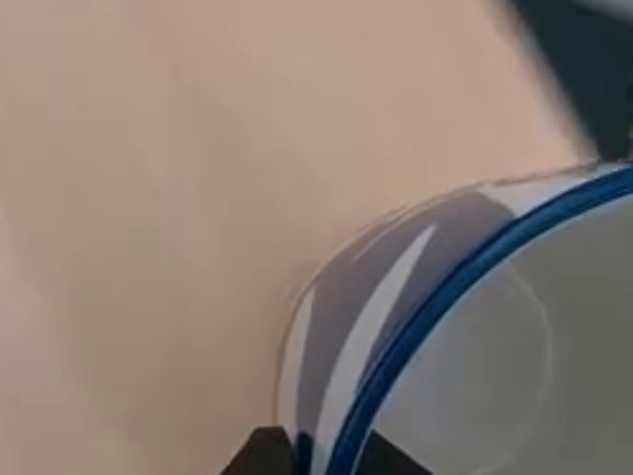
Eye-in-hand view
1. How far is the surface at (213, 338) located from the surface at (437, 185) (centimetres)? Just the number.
7.5
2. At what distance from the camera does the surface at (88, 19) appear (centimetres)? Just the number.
20.6
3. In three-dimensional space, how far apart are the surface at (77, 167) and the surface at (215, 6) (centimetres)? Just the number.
5.6
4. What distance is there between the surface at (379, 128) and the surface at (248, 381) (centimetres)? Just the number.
7.7
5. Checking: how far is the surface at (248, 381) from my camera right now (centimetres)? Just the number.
20.1
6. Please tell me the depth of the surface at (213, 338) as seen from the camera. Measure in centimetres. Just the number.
20.0
